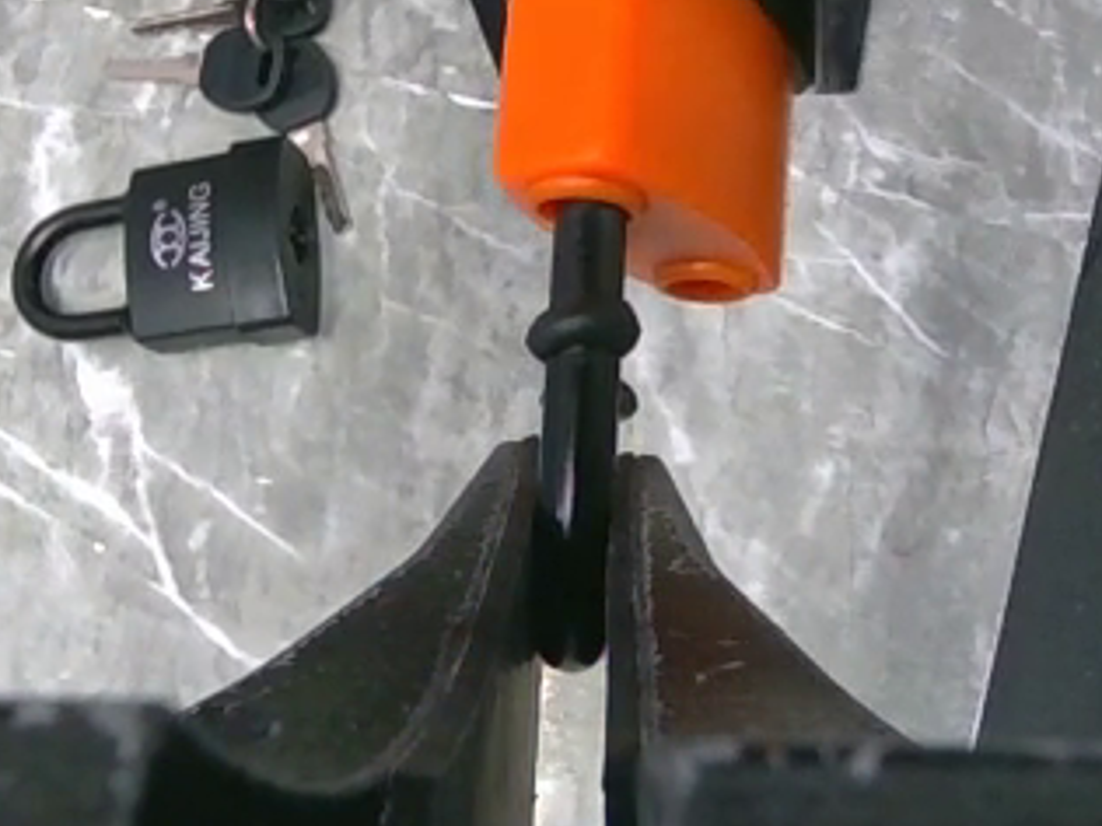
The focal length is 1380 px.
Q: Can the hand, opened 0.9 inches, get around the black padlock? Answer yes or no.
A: no
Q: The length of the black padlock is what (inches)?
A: 3.5 inches
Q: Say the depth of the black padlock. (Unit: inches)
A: 14.9 inches
